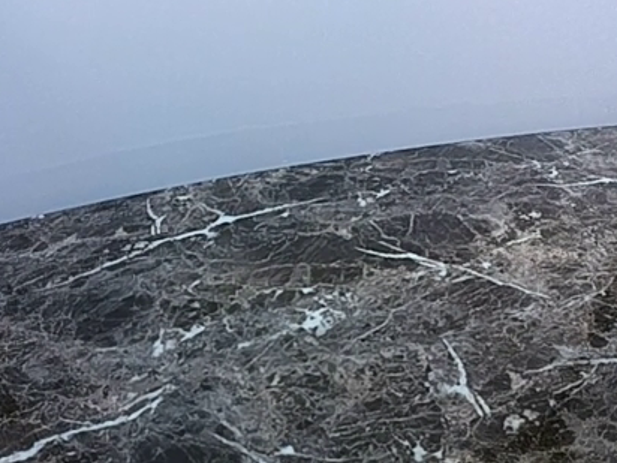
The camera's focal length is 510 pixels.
- farther item, the point at (x=187, y=447) vs the point at (x=262, y=27): the point at (x=262, y=27)
- the point at (x=196, y=462) vs the point at (x=41, y=253) nearer: the point at (x=196, y=462)
- lens-to-point at (x=545, y=222) distance: 479 millimeters
- measured depth of the point at (x=613, y=268): 416 millimeters
- direct distance the point at (x=545, y=222)–the point at (x=196, y=462): 392 millimeters
- distance the point at (x=41, y=253) to the point at (x=388, y=149): 424 millimeters
- range to the point at (x=388, y=149): 638 millimeters
- distance the point at (x=187, y=447) to the point at (x=262, y=27): 415 millimeters
